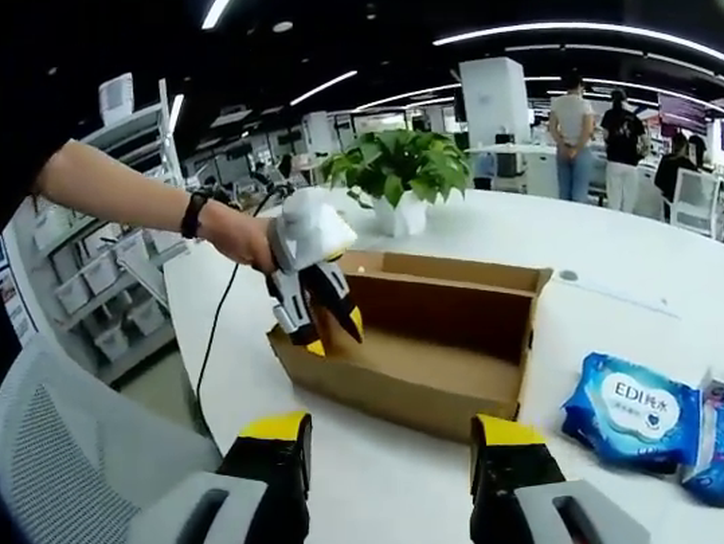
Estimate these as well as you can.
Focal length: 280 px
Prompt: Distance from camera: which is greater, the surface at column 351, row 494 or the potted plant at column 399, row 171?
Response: the potted plant at column 399, row 171

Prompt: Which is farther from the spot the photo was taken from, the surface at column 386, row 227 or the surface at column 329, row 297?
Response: the surface at column 386, row 227

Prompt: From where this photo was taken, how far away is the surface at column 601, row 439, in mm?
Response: 157 mm

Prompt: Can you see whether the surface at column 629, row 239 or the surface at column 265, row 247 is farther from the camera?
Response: the surface at column 629, row 239

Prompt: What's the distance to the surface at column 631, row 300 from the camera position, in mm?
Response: 328 mm

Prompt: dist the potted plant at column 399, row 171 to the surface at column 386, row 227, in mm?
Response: 186 mm

